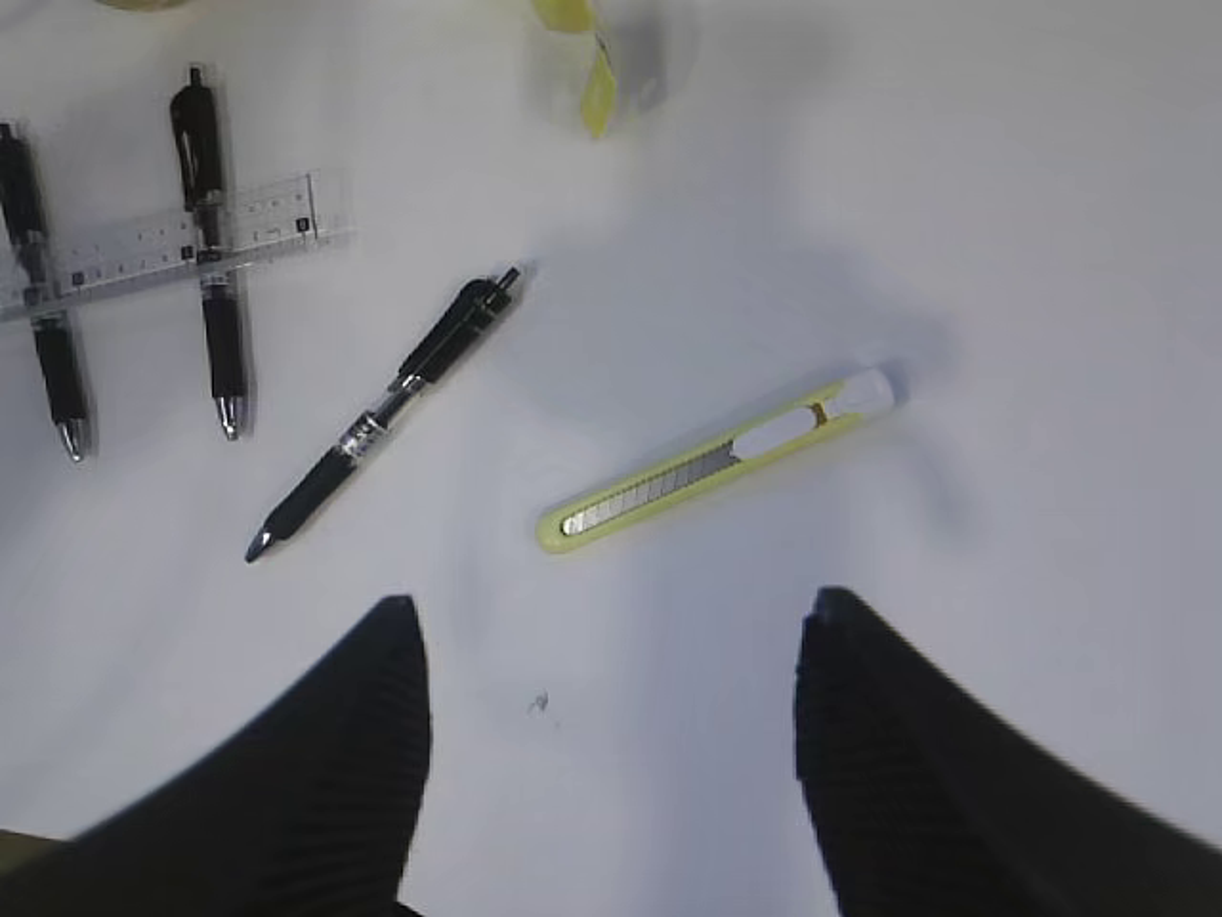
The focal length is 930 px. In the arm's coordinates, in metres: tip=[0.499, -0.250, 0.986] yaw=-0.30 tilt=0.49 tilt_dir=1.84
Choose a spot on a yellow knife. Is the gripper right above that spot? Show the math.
Yellow knife: pixel (722, 459)
Spot straight below the gripper: (755, 486)
Gap right in the image ≈ -0.009 m
Gap up in the image ≈ 0.010 m
Image right, in the arm's axes = (cos(yaw), sin(yaw)) = (cos(-0.30), sin(-0.30)) = (0.955, -0.296)
Image up, in the arm's axes = (-sin(yaw), cos(yaw)) = (0.296, 0.955)
Move = gap right · image right + gap up · image up = -0.009 · (0.955, -0.296) + 0.010 · (0.296, 0.955) = (-0.006, 0.012) m
Goal = tip + move = (0.499, -0.250) + (-0.006, 0.012) = (0.493, -0.238) m
Length of the move = √((-0.006)² + 0.012²) = 0.013 m
Lined up (within 0.02 m)? 0.013 < 0.02, so yes
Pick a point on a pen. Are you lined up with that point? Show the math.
Pen: pixel (382, 411)
Spot straight below the gripper: (755, 486)
Gap right in the image ≈ -0.133 m
Gap up in the image ≈ 0.025 m
Image right, in the arm's axes = (cos(yaw), sin(yaw)) = (cos(-0.30), sin(-0.30)) = (0.955, -0.296)
Image up, in the arm's axes = (-sin(yaw), cos(yaw)) = (0.296, 0.955)
Move = gap right · image right + gap up · image up = -0.133 · (0.955, -0.296) + 0.025 · (0.296, 0.955) = (-0.120, 0.063) m
Goal = tip + move = (0.499, -0.250) + (-0.120, 0.063) = (0.379, -0.187) m
Length of the move = √((-0.120)² + 0.063²) = 0.136 m
Lined up (within 0.02 m)? 0.136 ≥ 0.02, so no
